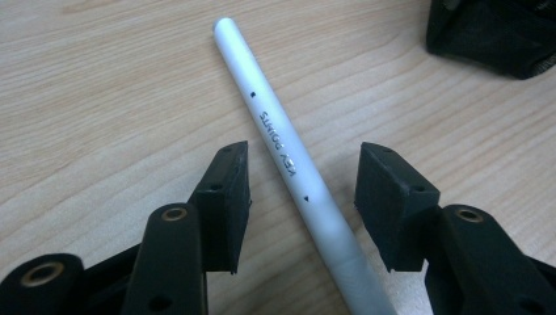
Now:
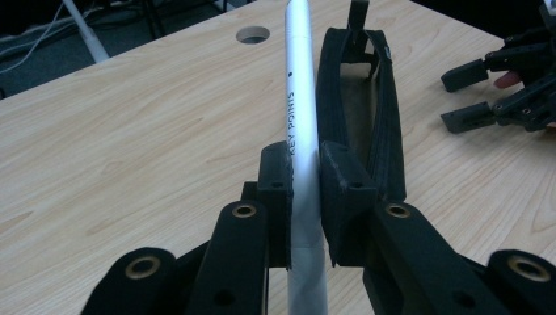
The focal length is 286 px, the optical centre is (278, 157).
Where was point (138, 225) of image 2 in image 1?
[143, 12]
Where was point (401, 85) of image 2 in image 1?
out of view
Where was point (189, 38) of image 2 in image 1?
out of view
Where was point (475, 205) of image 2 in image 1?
out of view
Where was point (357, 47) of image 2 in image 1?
out of view
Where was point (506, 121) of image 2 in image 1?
moved
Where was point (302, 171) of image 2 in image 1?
moved
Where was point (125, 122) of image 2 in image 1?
out of view
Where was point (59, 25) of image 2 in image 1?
out of view
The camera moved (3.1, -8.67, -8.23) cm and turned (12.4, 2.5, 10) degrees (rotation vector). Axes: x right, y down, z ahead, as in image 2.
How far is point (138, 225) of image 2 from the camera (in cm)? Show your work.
Match in image 1: (143, 12)
Lens distortion: small
Without the rotation = (143, 12) rotated by (-12.4, -2.5, -10) degrees = (121, 105)
Disparity in y = 105 − 225 = -120 px
Pixels from centre = 105 − 157 = -52 px
Depth = (focal length × move down − pixels from centre × move ahead) / disparity = (286 × (-8.67) − (-52) × (-8.23)) / (-120) = (-2479.62 − 427.96) / (-120) = -2907.58 / (-120) = 24.2 cm
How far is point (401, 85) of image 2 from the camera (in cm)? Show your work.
Match in image 1: out of view, so can't triangulate
Estimated depth ≈ 33.3 cm
